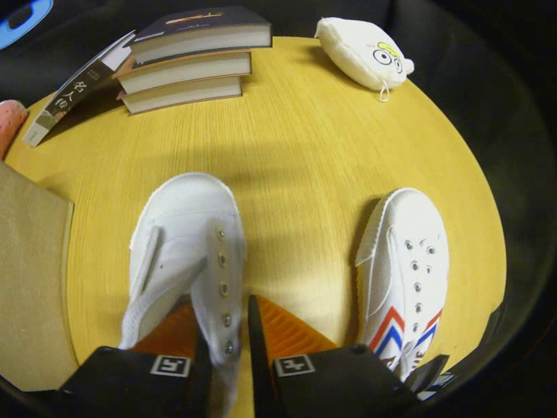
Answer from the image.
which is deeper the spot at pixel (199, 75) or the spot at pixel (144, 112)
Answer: The spot at pixel (144, 112).
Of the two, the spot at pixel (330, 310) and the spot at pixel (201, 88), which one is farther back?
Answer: The spot at pixel (201, 88).
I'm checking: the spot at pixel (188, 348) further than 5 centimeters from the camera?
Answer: Yes.
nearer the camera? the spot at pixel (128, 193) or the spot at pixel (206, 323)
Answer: The spot at pixel (206, 323).
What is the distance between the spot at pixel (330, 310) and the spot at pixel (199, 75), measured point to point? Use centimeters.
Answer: 32.6 centimeters.
